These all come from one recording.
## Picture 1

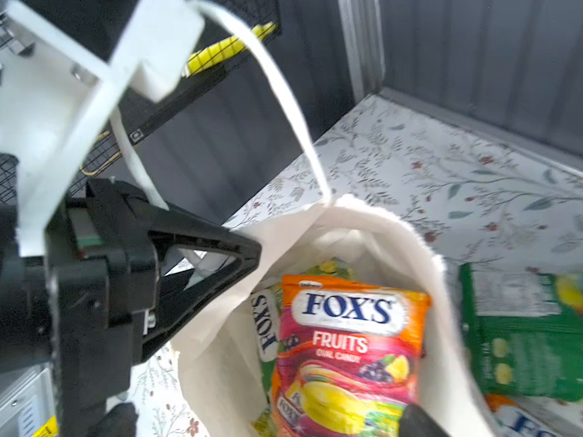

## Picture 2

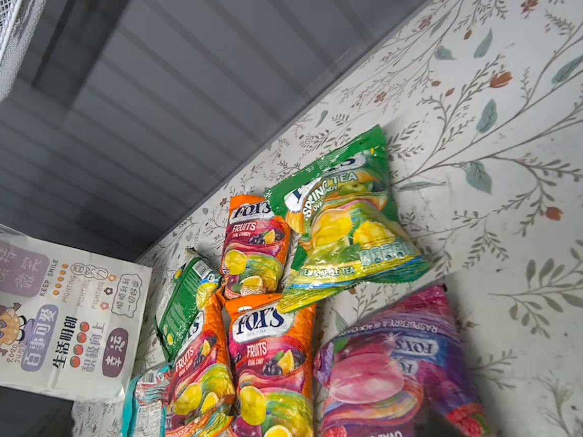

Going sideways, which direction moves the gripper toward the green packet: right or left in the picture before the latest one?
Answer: right
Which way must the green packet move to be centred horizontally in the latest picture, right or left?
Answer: right
